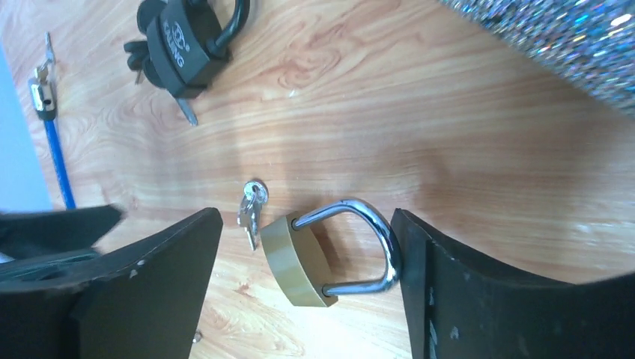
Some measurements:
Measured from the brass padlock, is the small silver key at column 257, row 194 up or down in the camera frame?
up
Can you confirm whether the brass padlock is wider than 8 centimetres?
no
